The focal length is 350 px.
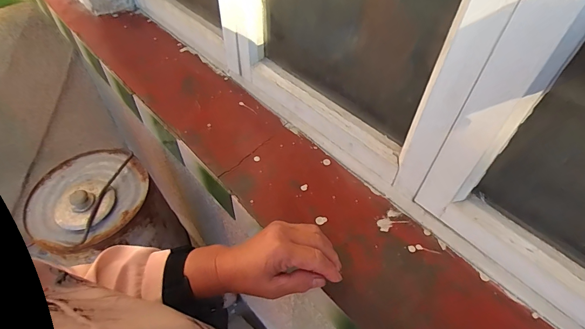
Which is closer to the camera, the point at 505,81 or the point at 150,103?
the point at 505,81

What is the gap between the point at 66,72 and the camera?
1162mm

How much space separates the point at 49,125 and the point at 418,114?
1.299 metres

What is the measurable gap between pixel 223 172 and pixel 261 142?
8.1 cm

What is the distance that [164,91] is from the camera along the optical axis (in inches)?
25.28

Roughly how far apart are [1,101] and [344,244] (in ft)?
4.032

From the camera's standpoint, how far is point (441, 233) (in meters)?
0.456

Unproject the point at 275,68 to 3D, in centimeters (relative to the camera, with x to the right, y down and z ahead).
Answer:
(-2.8, -15.9, 57.2)

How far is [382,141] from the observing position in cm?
46.8

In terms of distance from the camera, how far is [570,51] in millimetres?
262

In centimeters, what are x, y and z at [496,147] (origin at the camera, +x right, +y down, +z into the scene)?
(20.3, -1.7, 34.4)

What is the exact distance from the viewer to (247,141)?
0.563 metres

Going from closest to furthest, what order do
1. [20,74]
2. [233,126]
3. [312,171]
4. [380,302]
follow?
[380,302], [312,171], [233,126], [20,74]

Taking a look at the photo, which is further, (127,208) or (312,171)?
(127,208)

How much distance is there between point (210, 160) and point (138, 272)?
21.4 centimetres

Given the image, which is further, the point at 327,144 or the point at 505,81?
the point at 327,144

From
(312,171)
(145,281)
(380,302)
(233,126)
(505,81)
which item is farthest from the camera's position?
(233,126)

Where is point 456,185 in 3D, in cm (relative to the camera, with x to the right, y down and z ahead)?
(19.0, 2.4, 40.1)

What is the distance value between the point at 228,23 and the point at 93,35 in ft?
1.216

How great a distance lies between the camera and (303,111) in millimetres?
552

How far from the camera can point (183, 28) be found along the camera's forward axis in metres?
0.701

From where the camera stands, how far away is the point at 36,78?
1.124 meters

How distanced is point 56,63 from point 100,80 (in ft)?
0.435
